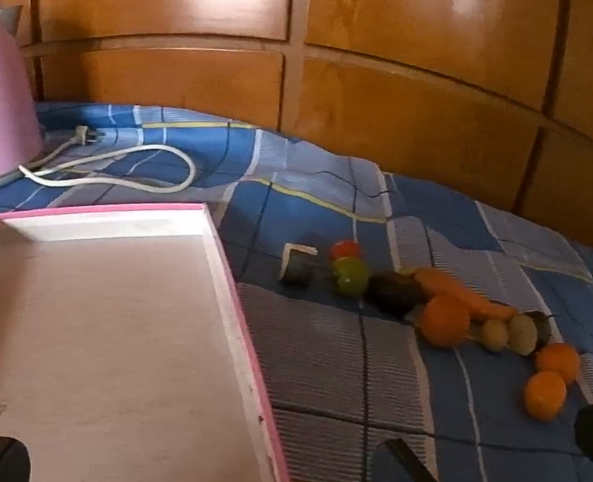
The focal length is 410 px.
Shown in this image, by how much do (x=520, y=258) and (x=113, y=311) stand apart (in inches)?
17.92

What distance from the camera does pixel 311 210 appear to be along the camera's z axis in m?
0.423

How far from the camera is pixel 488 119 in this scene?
1.773ft

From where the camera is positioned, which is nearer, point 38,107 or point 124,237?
point 124,237

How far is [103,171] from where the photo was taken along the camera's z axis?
44.1 centimetres

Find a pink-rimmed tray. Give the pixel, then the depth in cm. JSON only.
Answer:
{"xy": [236, 324], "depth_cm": 22.7}

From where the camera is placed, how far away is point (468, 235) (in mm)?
468

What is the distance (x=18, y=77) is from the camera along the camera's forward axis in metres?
0.380

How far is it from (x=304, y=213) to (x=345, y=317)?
15.0 centimetres

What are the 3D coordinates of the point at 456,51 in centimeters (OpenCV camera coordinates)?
(23.1, -26.5, 49.5)

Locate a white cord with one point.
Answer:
(120, 181)

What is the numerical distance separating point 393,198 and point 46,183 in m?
0.373

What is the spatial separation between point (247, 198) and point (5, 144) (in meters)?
0.294

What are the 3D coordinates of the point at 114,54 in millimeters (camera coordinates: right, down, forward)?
(-239, -281, 506)

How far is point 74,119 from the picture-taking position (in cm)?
52.4

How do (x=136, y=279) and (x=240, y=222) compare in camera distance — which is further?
(x=240, y=222)

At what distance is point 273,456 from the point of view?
0.508ft

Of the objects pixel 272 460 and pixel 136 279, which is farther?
pixel 136 279

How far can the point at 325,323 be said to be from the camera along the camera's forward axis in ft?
0.931
